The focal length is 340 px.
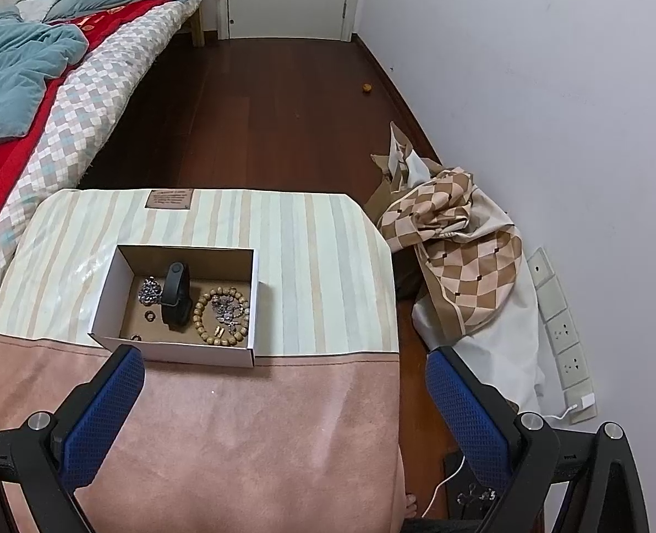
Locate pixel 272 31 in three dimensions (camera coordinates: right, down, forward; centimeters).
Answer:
(-34.0, -163.9, 193.1)

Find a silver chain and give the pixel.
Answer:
(149, 290)

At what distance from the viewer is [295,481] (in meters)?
0.316

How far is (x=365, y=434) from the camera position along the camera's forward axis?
1.170ft

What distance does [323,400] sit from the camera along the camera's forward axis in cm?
37.2

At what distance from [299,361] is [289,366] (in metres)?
0.014

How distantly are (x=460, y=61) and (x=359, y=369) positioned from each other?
1123 mm

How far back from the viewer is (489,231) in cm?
77.1

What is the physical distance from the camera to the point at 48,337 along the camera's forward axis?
0.336m

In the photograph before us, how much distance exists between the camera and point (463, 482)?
688 mm

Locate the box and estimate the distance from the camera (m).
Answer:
(198, 356), 0.340 m

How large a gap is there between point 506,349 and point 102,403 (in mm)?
831

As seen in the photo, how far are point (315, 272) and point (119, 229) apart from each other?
307 mm

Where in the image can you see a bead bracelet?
(223, 312)

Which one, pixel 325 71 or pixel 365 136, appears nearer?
pixel 365 136

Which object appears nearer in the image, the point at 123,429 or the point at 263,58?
the point at 123,429

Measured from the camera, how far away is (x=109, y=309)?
0.336m

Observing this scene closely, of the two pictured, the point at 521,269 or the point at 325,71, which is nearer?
the point at 521,269

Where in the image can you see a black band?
(175, 295)

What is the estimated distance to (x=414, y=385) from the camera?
84.5 centimetres

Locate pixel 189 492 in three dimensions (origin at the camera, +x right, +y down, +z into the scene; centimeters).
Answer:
(-14.0, 24.9, 28.6)
